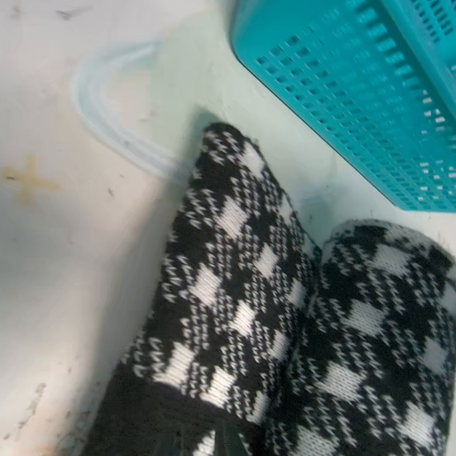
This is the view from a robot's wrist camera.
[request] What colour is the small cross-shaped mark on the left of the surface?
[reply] The cross-shaped mark is yellowish.
[request] What translation, sideways and vertical only, points the jaws at the basket @ (383,85), in mm? Just the number. Positive means left and down.
[reply] (-115, -92)
[request] What forward distance along the tool axis separates the fingertips from the basket @ (383,85), in mm? Just the number.
[reply] 151
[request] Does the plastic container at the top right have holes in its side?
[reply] Yes, its side is covered in rows of small holes.
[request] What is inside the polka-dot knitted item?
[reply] The knitted item has a checked pattern, not polka dots, and nothing can be seen inside it.
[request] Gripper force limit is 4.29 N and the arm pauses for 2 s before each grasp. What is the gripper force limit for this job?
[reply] The gripper force limit is 4.29 N.
